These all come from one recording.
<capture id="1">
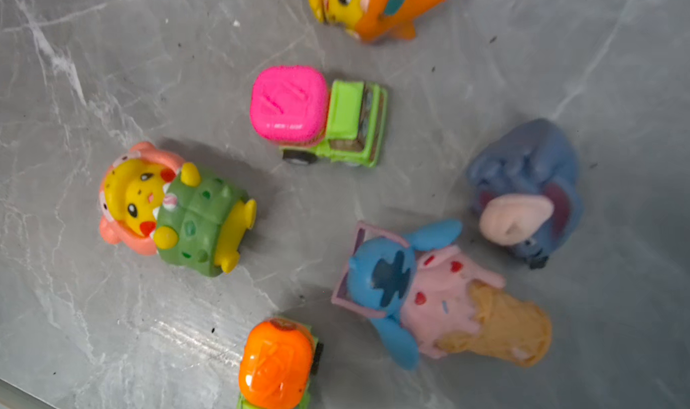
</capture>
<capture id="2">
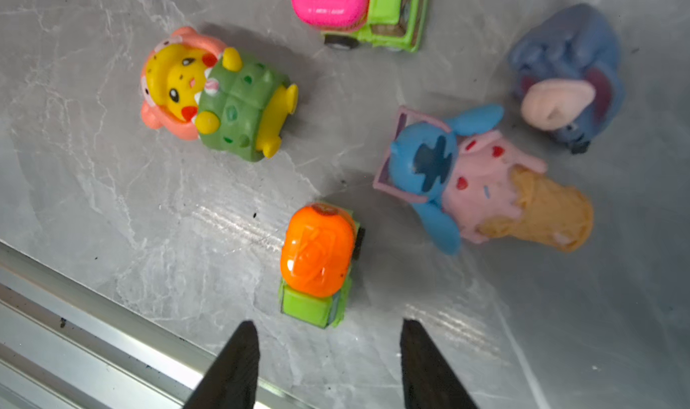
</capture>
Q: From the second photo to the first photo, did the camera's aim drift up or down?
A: up
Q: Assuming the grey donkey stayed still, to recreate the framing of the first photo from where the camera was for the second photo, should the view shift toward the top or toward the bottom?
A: toward the top
